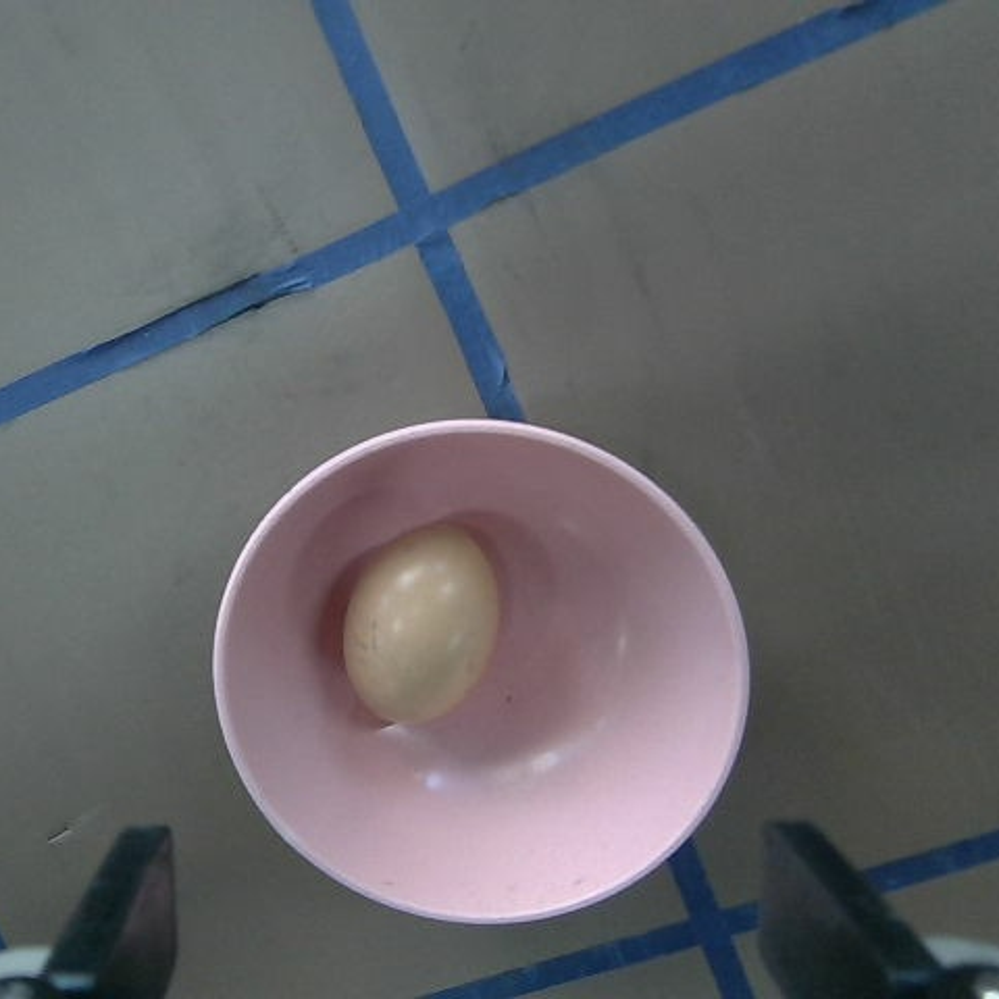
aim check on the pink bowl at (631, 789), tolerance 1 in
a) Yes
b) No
b
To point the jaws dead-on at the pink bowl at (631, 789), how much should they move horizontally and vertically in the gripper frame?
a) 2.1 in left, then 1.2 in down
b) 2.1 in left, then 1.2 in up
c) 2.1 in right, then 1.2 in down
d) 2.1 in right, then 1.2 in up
c
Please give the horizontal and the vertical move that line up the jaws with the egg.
0.1 in left, then 0.6 in up
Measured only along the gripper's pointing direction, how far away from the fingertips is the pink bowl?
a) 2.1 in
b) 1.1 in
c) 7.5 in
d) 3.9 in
d
